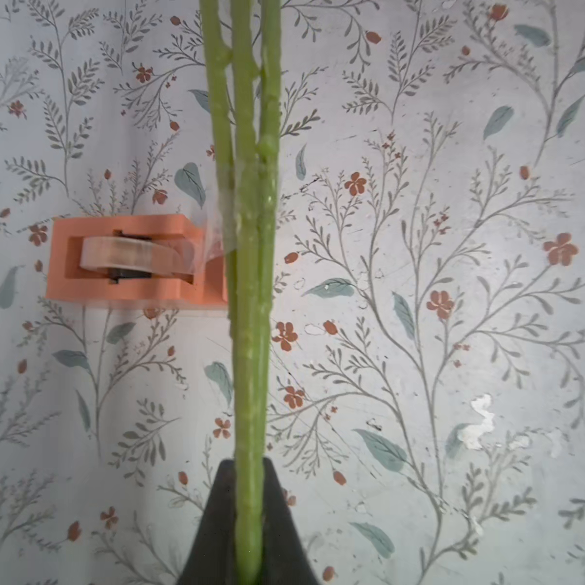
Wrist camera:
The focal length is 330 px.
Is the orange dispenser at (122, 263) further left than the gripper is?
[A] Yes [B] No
A
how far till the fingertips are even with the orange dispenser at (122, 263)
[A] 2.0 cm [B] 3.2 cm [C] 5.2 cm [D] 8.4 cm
D
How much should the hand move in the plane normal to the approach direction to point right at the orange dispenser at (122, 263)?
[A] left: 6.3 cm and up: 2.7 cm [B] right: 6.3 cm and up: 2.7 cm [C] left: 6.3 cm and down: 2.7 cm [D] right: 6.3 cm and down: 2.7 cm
A
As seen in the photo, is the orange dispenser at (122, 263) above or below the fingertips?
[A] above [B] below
A
